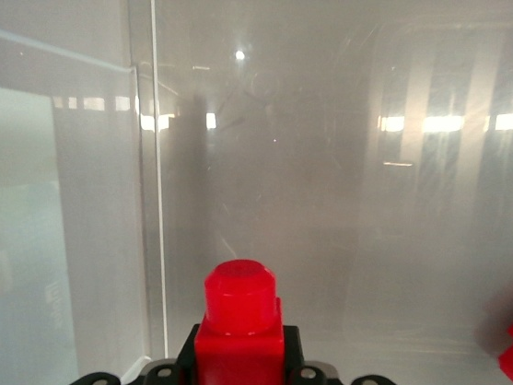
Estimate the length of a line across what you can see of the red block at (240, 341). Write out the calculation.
Actual size ~ 3.0 cm
Edge pixels: (195, 341), (283, 341)
Size in the image = 283 - 195 = 88 px
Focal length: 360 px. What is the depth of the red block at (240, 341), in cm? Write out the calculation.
Distance = focal length * actual size / size in the image = 360 * 3.0 / 88 = 12.3 cm
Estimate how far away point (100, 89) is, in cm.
21.1
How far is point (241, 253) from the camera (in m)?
0.23
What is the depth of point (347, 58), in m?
0.20
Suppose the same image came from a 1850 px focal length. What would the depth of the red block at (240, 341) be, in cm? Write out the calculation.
Distance = focal length * actual size / size in the image = 1850 * 3.0 / 88 = 63.1 cm
